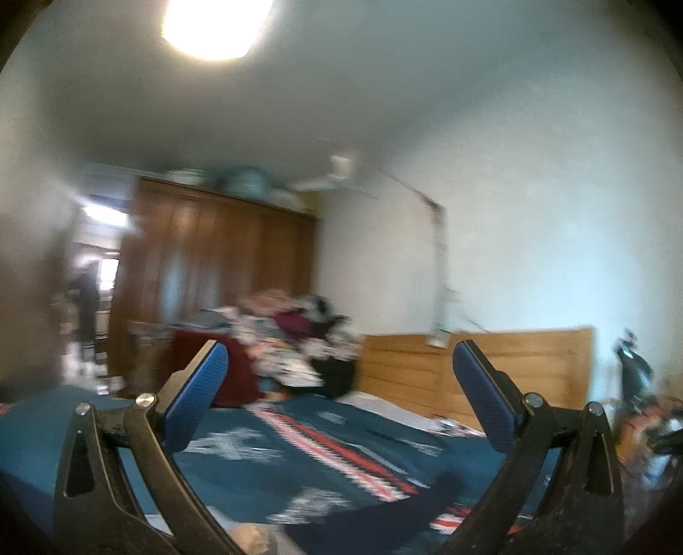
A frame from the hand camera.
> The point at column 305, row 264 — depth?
7.7 ft
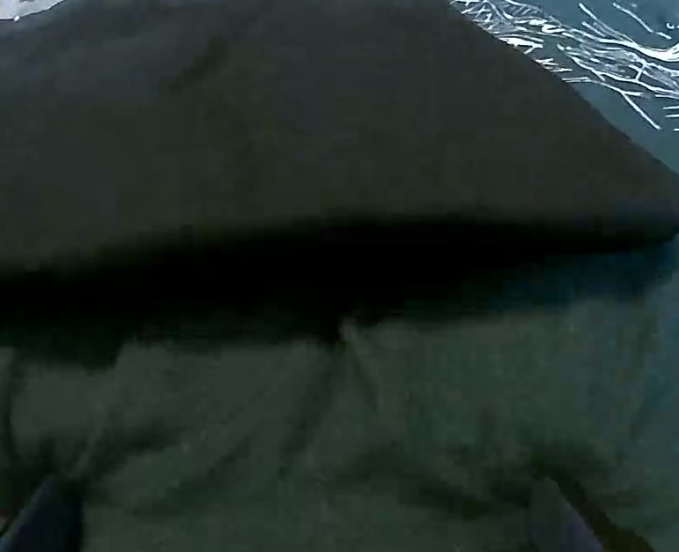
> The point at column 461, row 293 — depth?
0.3 ft
